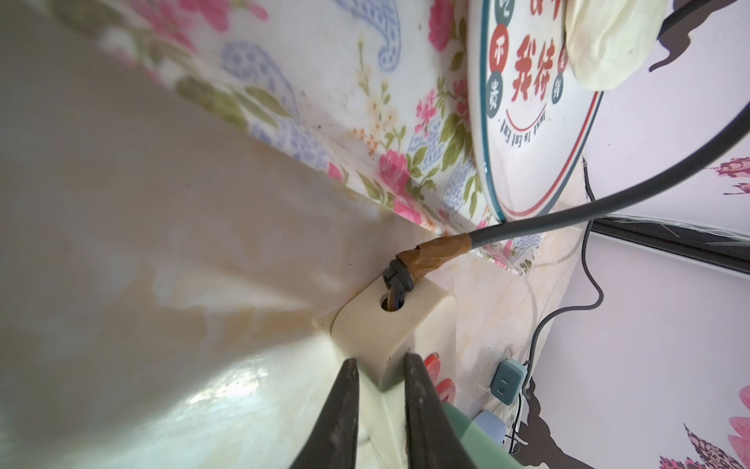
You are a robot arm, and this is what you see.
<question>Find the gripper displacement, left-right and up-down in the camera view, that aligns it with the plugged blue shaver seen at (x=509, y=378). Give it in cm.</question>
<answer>16.5 to the right; 21.8 down</answer>
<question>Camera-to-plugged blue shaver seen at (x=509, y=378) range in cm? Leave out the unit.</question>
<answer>32.7</answer>
